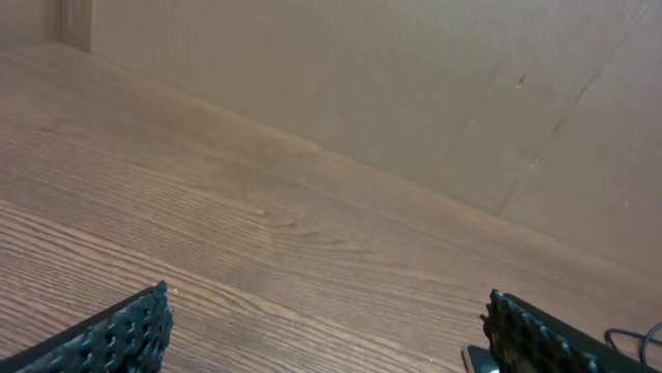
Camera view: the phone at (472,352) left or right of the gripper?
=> right
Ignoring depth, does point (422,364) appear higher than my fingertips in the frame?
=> no
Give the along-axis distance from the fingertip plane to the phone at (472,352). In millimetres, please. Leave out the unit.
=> 151
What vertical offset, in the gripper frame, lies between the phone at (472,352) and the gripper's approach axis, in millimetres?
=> 216 down
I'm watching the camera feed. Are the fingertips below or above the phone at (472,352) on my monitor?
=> above
